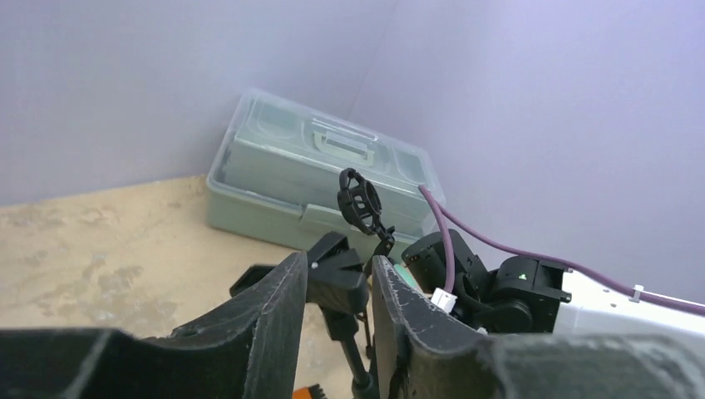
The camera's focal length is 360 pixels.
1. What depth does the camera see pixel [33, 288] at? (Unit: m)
0.472
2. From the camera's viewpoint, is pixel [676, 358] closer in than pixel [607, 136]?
Yes
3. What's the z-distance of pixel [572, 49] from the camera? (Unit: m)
0.594
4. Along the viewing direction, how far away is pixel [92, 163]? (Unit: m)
0.590
